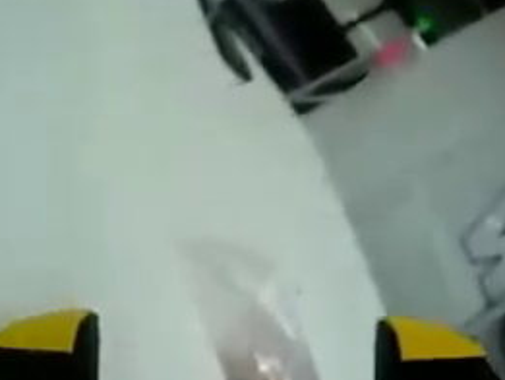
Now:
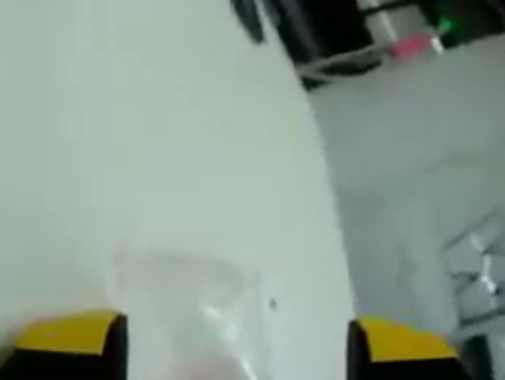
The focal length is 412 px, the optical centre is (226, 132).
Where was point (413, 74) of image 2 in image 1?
[400, 77]
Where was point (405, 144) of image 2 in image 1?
[405, 145]
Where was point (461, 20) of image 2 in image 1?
[438, 16]
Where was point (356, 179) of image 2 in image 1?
[365, 188]
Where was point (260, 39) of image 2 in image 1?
[247, 77]
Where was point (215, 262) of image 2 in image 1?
[244, 251]
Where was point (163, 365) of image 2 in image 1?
[221, 319]
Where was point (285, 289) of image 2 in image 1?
[306, 277]
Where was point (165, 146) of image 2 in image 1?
[192, 169]
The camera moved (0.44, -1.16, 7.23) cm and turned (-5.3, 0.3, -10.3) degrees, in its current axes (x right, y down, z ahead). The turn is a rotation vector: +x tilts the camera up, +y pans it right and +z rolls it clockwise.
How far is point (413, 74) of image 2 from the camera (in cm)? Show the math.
Match in image 1: (400, 77)
Lens distortion: too large to triangulate
Depth by eye ≈ 256.4 cm
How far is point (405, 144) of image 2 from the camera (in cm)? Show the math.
Match in image 1: (405, 145)
Lens distortion: too large to triangulate
Depth by eye ≈ 245.7 cm
